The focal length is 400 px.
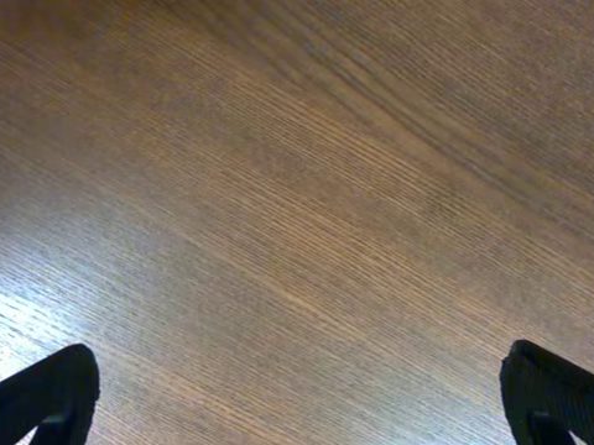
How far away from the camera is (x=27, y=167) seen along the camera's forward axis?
22.3cm

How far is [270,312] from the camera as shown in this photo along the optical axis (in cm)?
22.1

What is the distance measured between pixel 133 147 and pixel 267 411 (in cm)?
16.3

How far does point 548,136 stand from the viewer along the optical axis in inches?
8.13

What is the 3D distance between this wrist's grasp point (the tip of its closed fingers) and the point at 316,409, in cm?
14.6

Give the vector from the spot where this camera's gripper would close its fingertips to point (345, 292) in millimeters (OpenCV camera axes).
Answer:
(25, 4, 123)

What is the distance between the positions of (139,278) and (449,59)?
20.4 cm

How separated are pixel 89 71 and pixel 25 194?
0.077 meters

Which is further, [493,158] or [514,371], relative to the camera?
[493,158]

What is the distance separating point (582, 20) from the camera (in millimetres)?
202

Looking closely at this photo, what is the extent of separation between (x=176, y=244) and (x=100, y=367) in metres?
0.084

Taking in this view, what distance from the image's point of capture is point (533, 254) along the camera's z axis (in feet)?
0.692

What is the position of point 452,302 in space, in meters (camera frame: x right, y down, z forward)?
(0.084, 0.043, 0.215)

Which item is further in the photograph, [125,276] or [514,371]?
[125,276]

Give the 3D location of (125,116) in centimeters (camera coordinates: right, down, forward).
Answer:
(-9.2, -5.7, 21.8)

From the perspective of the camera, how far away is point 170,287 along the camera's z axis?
223 mm

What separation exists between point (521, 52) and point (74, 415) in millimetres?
241

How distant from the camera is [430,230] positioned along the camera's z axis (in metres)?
0.213

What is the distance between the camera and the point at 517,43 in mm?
205

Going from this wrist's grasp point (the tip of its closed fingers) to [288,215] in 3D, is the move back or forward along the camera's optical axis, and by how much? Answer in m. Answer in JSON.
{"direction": "forward", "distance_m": 0.122}

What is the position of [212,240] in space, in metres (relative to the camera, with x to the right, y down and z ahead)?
(-0.046, 0.010, 0.220)

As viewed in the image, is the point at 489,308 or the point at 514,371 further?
the point at 489,308

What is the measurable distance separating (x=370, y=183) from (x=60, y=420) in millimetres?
169

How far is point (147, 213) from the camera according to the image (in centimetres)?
22.1

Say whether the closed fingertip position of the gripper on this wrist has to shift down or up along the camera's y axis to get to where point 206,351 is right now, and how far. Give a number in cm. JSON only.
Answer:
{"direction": "down", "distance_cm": 3.8}
